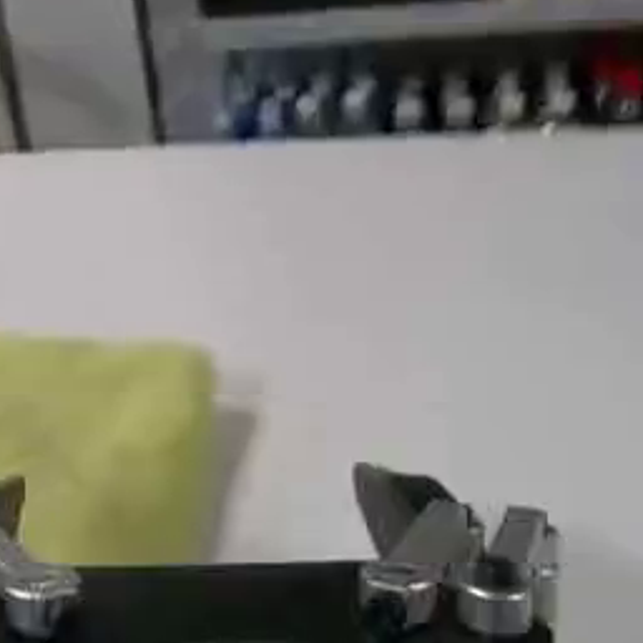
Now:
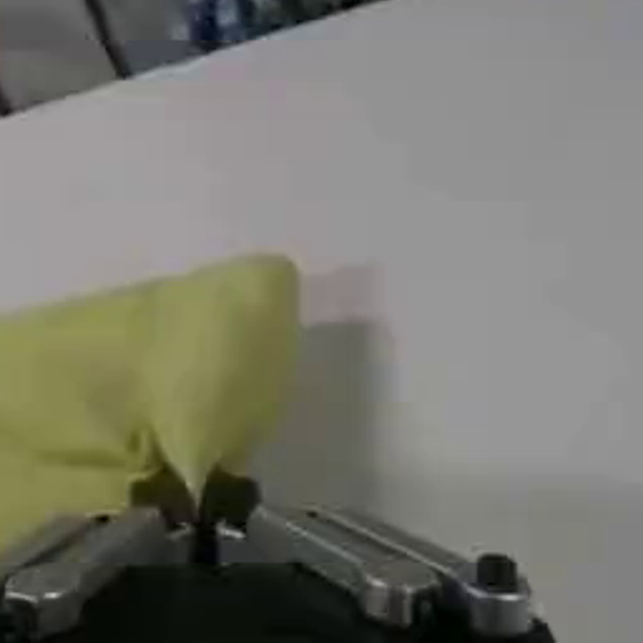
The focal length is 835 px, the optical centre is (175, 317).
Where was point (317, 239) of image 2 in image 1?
[383, 320]
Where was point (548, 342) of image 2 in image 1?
[593, 448]
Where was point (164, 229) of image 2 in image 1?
[235, 280]
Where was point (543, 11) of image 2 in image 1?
[602, 177]
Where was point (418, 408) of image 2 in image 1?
[471, 478]
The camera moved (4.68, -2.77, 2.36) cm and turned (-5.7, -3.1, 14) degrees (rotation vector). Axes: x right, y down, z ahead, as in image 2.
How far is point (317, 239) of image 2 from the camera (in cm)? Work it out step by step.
Match in image 1: (383, 320)
Lens distortion: small
Without the rotation = (383, 320) rotated by (5.7, 3.1, -14) degrees = (417, 180)
Parallax in x = 417 - 317 = 100 px
Pixels from centre = 417 - 175 = 242 px
Depth = (focal length * move right - pixels from centre * move ahead) / parallax = (835 * 4.68 - 242 * 2.36) / 100 = (3907.8 - 571.12) / 100 = 3336.68 / 100 = 33.4 cm
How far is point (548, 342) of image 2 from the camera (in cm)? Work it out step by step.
Match in image 1: (593, 448)
Lens distortion: small
Without the rotation = (593, 448) rotated by (5.7, 3.1, -14) degrees = (658, 255)
Parallax in x = 658 - 548 = 110 px
Pixels from centre = 658 - 175 = 483 px
Depth = (focal length * move right - pixels from centre * move ahead) / parallax = (835 * 4.68 - 483 * 2.36) / 110 = (3907.8 - 1139.88) / 110 = 2767.92 / 110 = 25.2 cm
